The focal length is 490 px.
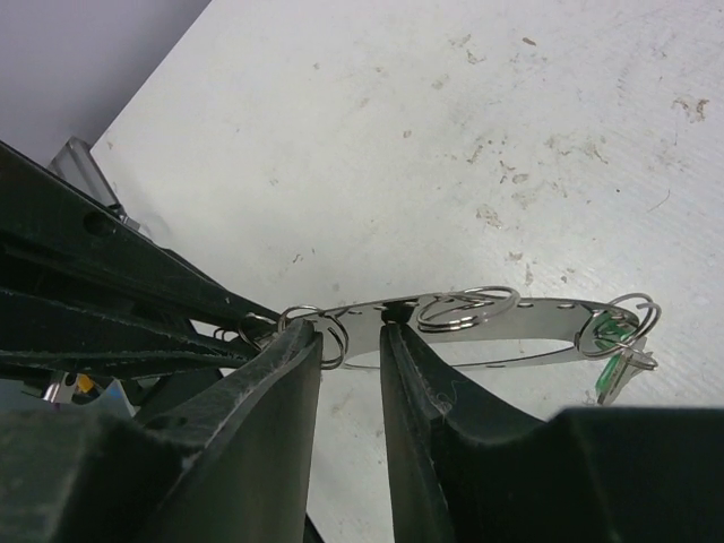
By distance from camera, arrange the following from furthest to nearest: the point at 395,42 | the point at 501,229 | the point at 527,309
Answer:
the point at 395,42 > the point at 501,229 > the point at 527,309

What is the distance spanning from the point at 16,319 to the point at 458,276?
0.249 m

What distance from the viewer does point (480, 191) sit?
0.339 m

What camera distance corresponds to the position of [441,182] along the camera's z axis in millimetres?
356

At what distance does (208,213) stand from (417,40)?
0.243 meters

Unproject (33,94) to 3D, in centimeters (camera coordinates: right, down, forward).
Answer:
(-38.3, -20.6, 56.2)

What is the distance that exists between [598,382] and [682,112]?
17.2 centimetres

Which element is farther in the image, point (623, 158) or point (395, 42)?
point (395, 42)

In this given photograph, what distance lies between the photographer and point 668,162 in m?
0.288

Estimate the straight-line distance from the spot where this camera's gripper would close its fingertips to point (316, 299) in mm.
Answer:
228

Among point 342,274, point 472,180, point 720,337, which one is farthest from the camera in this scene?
point 342,274

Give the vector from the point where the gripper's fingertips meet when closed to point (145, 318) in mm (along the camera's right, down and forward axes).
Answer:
(-69, -2, 15)

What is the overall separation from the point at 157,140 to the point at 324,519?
0.431m

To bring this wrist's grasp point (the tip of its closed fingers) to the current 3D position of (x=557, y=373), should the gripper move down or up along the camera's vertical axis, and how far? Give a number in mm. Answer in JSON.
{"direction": "down", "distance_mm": 40}

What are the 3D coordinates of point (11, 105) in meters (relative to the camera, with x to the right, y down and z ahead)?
(-0.405, -0.192, 0.558)

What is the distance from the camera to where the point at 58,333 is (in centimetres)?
14.4

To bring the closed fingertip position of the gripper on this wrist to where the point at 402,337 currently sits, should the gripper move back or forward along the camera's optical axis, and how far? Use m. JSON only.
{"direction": "back", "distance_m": 0.025}

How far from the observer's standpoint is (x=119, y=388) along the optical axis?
44.3 cm

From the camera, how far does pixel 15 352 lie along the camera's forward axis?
0.453 ft

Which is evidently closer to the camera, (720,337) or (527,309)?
(527,309)

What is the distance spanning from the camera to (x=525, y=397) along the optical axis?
0.284 metres

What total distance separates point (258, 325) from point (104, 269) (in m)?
0.053

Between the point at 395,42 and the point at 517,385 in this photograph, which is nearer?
the point at 517,385

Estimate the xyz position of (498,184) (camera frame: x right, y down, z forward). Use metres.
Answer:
(0.093, -0.059, 0.334)

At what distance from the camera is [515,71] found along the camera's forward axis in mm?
357

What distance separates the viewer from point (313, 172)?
41.8cm

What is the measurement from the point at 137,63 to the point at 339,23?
0.299 m
